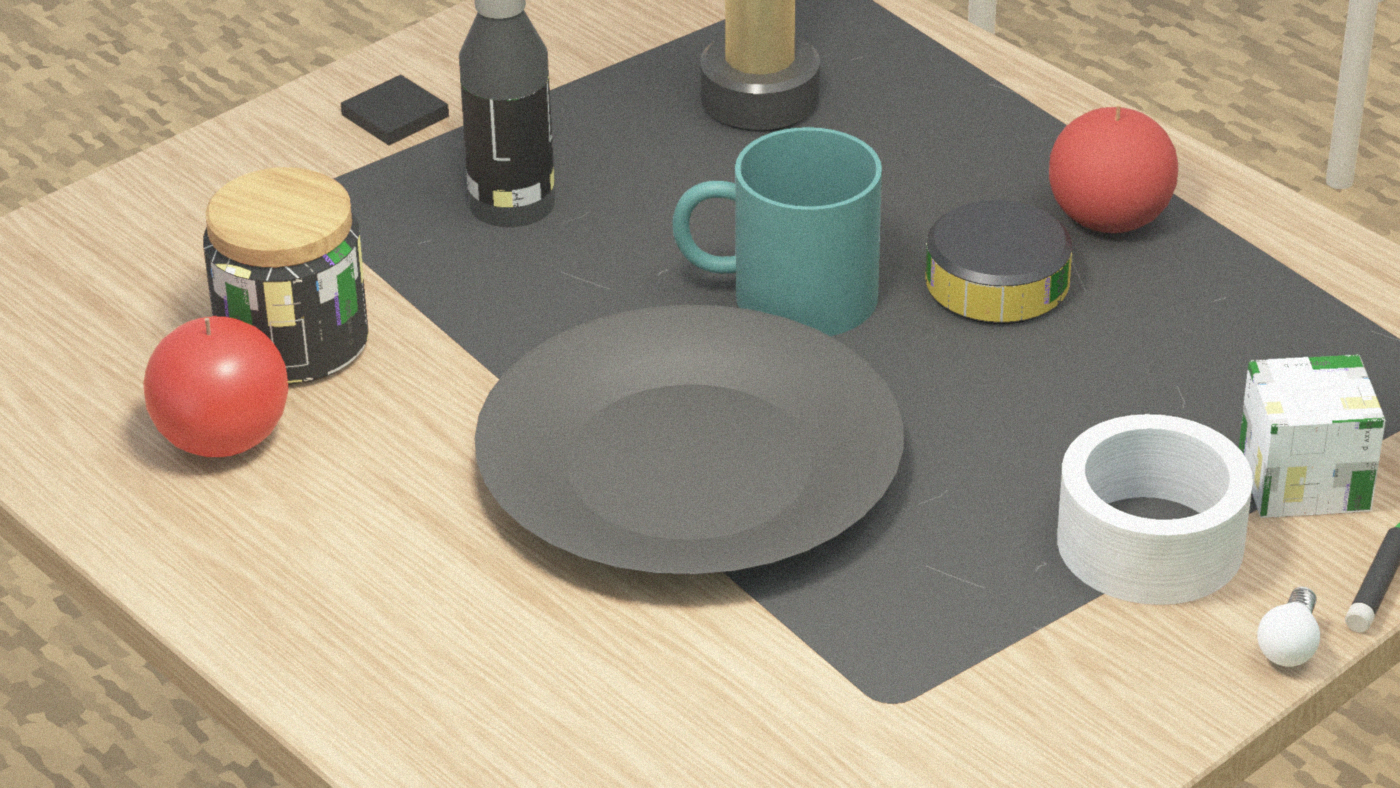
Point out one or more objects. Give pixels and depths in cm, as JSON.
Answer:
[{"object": "mug", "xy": [799, 243], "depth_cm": 180.8}, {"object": "bulb", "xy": [1290, 630], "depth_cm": 160.6}]

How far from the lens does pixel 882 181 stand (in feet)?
6.479

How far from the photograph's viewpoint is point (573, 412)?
1.786m

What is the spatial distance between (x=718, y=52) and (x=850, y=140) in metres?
0.208

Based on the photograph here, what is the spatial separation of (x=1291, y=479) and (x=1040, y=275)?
8.47 inches

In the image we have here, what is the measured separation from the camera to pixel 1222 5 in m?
3.560

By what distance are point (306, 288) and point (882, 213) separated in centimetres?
37.6

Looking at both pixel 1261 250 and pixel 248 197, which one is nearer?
pixel 248 197

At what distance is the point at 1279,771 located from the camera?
261.2 cm

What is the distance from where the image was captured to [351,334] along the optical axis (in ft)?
5.965

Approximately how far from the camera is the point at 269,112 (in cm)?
204.6

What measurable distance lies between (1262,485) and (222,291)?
585mm

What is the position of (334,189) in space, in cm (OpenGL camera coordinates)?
(-20.7, 11.6, -180.3)

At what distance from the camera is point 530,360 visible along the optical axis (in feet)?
5.901

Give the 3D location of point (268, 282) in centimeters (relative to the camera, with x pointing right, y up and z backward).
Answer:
(-24.0, 6.2, -176.9)

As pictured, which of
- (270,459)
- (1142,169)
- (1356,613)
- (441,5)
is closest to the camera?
(1356,613)

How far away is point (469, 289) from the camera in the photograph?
1.891 m

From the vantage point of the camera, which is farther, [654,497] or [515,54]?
[515,54]
